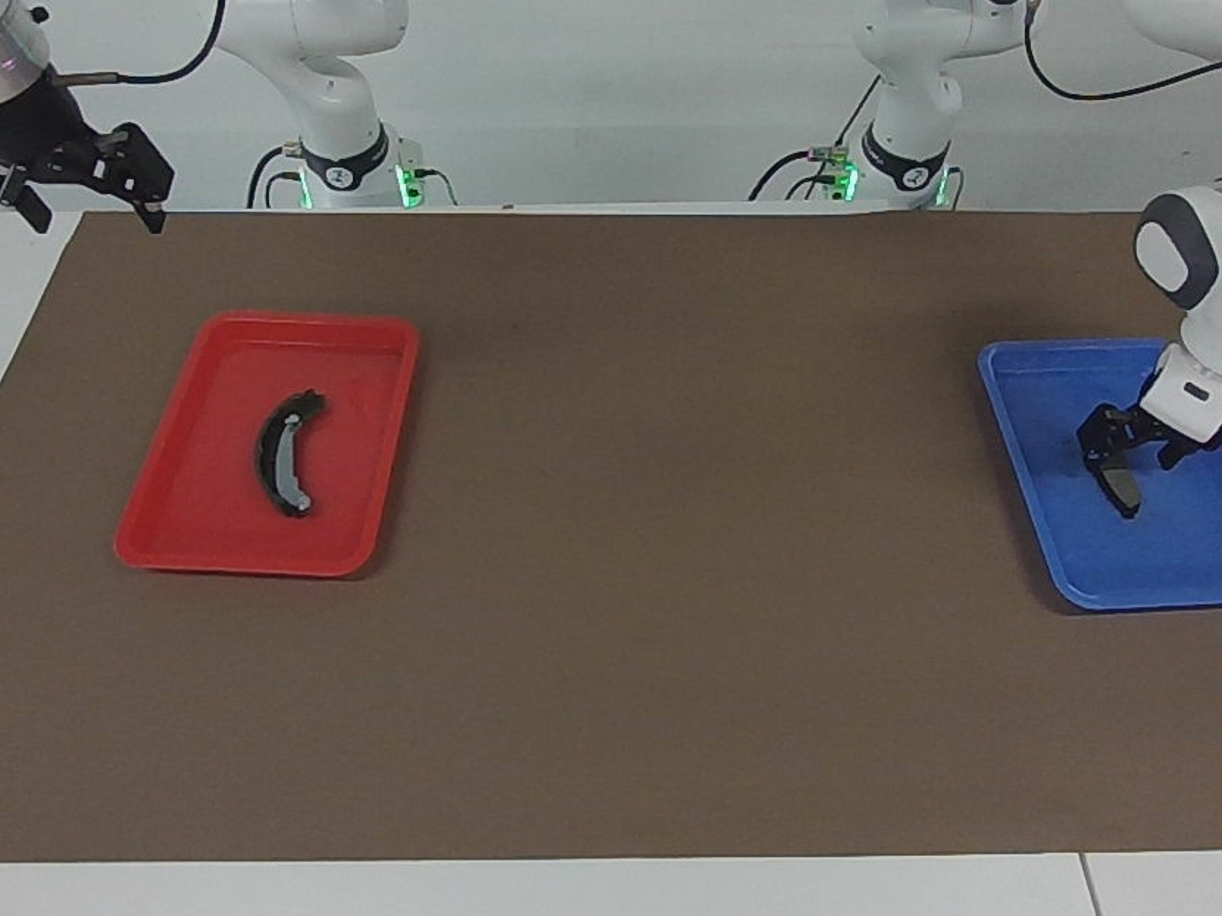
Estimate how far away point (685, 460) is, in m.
1.019
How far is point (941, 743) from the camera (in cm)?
84.2
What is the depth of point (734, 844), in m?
0.788
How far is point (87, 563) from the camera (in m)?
0.929
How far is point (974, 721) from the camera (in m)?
0.857
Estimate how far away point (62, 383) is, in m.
1.062
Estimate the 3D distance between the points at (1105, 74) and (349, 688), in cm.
182.6
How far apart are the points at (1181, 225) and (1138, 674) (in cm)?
43.3
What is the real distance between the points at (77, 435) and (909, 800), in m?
0.954
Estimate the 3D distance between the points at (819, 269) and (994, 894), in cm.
73.0
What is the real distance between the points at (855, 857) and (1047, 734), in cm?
22.2
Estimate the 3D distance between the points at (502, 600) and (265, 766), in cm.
25.8
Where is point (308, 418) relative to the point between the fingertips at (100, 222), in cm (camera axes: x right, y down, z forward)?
6.9, 17.0, 28.2
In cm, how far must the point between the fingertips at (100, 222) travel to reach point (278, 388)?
35.0
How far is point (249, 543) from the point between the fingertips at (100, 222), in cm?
36.3
